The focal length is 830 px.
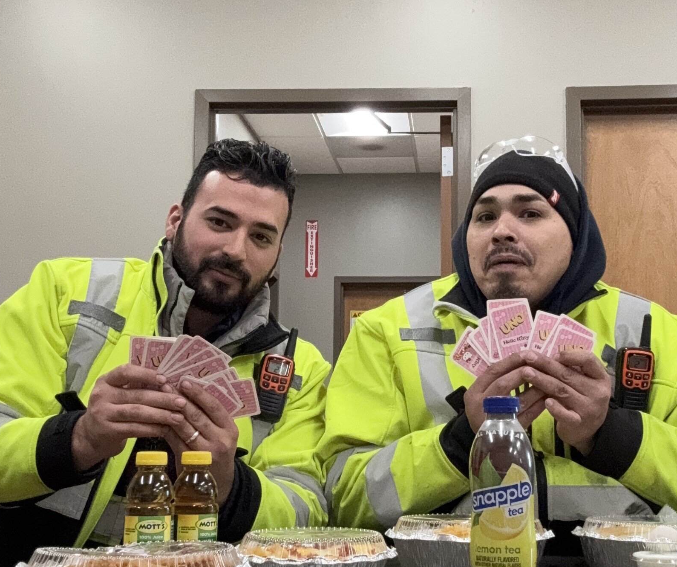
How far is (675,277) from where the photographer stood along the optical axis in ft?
11.6

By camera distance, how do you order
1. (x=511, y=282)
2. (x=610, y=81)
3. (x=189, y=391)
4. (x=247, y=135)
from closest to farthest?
(x=189, y=391)
(x=511, y=282)
(x=610, y=81)
(x=247, y=135)

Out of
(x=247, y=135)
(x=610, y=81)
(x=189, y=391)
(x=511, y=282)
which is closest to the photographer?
(x=189, y=391)

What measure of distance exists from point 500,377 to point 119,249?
259cm

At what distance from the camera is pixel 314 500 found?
1667mm

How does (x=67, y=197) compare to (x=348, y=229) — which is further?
(x=348, y=229)

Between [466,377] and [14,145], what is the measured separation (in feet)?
9.27

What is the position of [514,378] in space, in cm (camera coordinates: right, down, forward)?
(32, 17, 146)

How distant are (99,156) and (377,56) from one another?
1.32 metres

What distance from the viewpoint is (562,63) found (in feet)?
12.0

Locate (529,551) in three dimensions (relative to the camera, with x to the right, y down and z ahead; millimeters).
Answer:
(246, 346, 1037)

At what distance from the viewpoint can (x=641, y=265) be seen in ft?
11.7

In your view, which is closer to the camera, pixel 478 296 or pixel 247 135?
pixel 478 296

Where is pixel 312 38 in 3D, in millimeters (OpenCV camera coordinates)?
(-113, -1100, 3819)

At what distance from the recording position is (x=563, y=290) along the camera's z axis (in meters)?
1.89

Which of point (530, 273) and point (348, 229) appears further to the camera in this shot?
point (348, 229)

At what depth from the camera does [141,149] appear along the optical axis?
3805mm

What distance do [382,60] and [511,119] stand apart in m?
0.64

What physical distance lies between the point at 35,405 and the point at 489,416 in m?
1.09

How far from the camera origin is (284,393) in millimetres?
1872

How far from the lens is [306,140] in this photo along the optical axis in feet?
21.9

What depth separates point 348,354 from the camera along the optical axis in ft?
6.21

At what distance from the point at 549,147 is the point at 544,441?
0.81m
